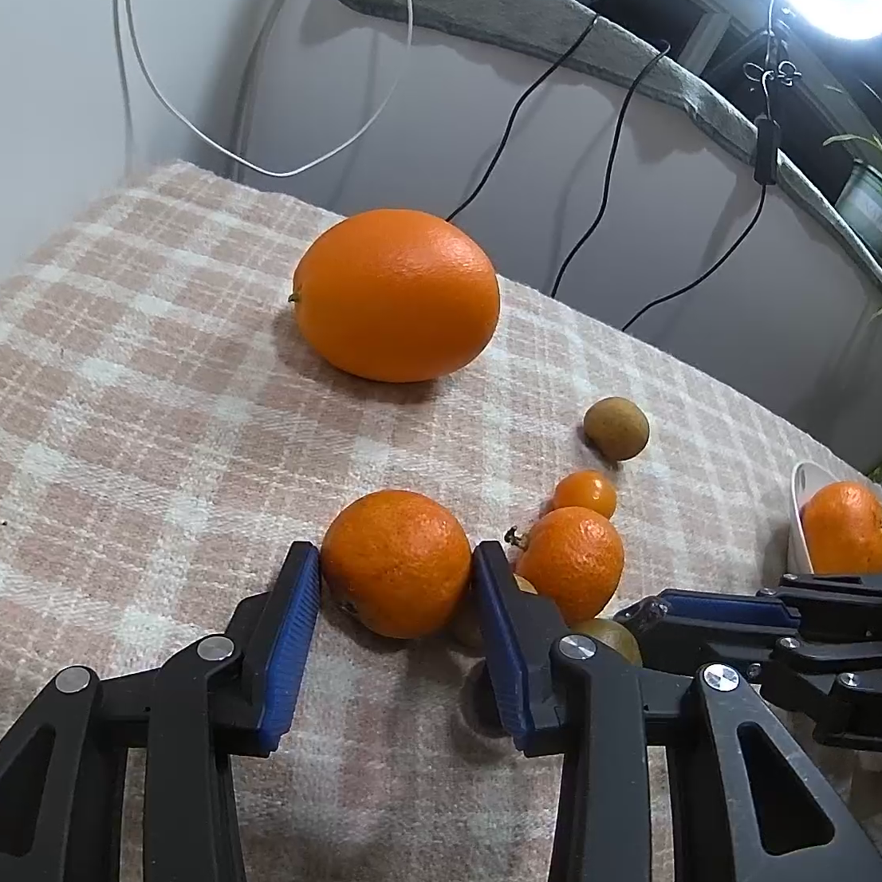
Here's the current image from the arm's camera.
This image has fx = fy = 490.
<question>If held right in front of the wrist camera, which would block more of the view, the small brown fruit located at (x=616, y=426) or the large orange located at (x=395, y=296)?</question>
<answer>the large orange</answer>
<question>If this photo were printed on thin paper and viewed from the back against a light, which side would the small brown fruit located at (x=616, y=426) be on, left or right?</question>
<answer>left</answer>
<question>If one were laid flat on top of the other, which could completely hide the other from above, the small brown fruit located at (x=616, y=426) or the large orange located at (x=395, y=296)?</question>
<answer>the large orange</answer>
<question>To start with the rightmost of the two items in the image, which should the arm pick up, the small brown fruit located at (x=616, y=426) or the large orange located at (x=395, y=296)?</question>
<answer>the small brown fruit</answer>
